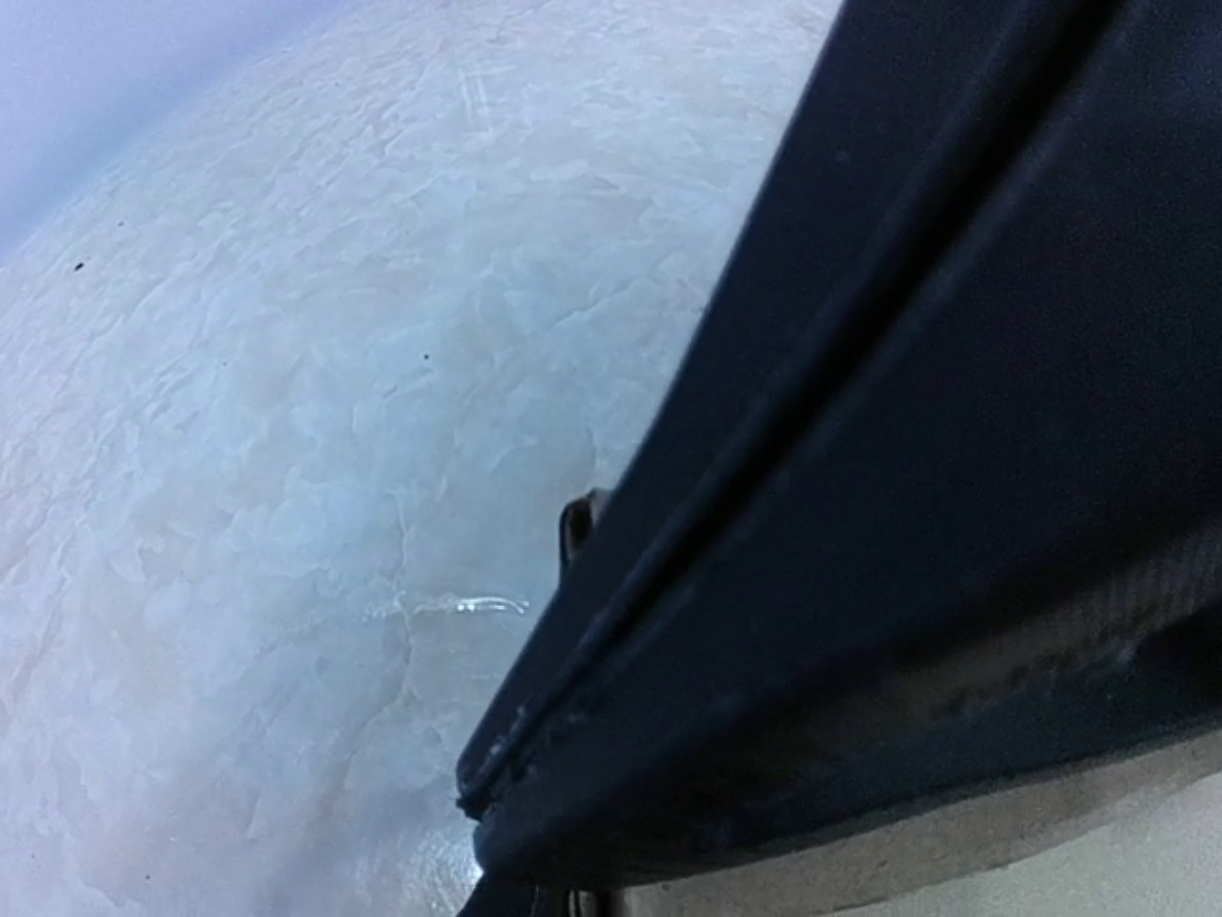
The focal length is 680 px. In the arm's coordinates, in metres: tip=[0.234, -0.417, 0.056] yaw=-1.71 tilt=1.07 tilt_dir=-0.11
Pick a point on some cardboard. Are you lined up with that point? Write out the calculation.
Cardboard: at (1070, 856)
Spot straight below the gripper: (636, 819)
Gap right in the image ~ 0.102 m
Gap up in the image ~ -0.025 m
Image right, in the arm's axes = (cos(yaw), sin(yaw)) = (cos(-1.71), sin(-1.71)) = (-0.139, -0.990)
Image up, in the arm's axes = (-sin(yaw), cos(yaw)) = (0.990, -0.139)
Move = gap right * image right + gap up * image up = 0.102 * (-0.139, -0.990) + (-0.025) * (0.990, -0.139) = (-0.039, -0.098) m
Target = tip + move = (0.234, -0.417) + (-0.039, -0.098) = (0.195, -0.515) m
Distance to move = sqrt((-0.039)**2 + (-0.098)**2) = 0.105 m
Lined up (within 0.02 m)? 0.105 >= 0.02, so no
